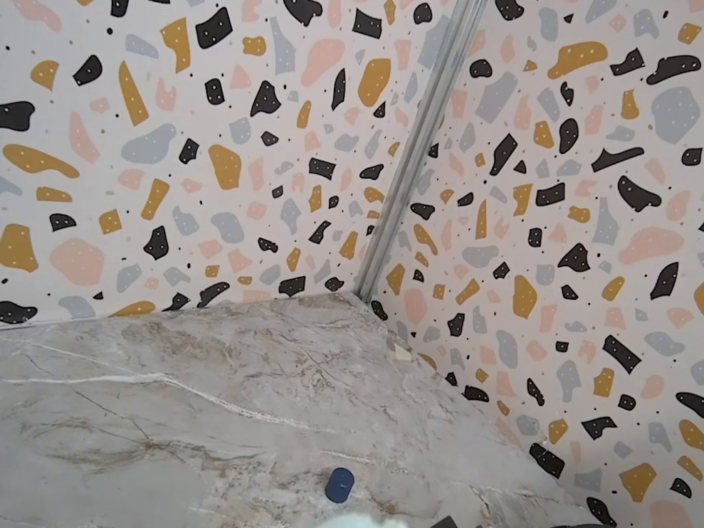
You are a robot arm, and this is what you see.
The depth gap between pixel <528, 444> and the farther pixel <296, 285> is 109 millimetres.
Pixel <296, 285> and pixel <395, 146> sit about 273 millimetres from each other.
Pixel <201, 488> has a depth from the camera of 432 millimetres.
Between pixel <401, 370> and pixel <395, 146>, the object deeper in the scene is pixel <395, 146>.
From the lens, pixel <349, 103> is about 735 millimetres away.
